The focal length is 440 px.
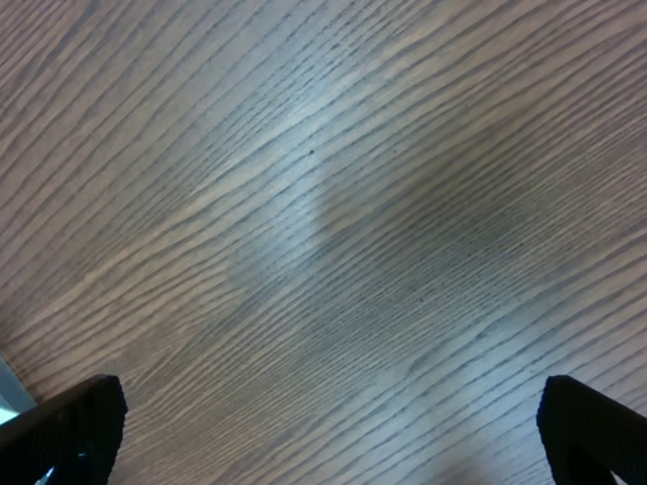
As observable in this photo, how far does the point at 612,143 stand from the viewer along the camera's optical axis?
23.3 centimetres

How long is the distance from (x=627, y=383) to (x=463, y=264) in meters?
0.125

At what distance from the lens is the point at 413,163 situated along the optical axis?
0.807ft

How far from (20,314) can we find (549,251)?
0.341 meters

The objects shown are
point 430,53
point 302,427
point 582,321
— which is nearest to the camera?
point 430,53

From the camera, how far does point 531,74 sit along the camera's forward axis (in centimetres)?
22.9

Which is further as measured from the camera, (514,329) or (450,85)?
(514,329)

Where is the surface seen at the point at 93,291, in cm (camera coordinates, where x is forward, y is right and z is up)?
(28.6, -15.0, -3.2)

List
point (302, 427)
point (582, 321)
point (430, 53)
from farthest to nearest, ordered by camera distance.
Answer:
point (302, 427), point (582, 321), point (430, 53)

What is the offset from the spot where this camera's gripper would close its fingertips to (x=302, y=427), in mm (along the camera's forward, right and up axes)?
(197, -14, -90)

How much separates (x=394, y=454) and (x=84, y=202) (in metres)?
0.258

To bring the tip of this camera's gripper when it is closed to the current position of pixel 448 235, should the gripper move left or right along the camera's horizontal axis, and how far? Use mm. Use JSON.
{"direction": "right", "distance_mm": 72}

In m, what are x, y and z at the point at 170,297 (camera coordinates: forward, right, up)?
(0.281, -0.098, -0.035)

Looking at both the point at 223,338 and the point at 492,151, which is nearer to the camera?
the point at 492,151

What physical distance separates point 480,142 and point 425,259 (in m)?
0.073

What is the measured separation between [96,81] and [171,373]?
0.621 feet

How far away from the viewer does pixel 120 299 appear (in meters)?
0.285

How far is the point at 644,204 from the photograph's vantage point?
0.238 meters

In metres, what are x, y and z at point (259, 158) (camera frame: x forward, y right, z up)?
(0.255, -0.037, 0.049)

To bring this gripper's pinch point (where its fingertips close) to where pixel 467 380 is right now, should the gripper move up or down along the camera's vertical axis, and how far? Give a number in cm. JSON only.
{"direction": "down", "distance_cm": 5.2}

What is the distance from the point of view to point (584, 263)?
0.249m

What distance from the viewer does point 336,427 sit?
289mm

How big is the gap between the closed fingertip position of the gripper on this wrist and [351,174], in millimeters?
173

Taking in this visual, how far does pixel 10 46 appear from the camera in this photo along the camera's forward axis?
0.255 meters

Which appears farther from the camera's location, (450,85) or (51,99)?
(51,99)

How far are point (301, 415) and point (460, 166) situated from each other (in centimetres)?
18.8

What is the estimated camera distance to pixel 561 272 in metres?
0.251
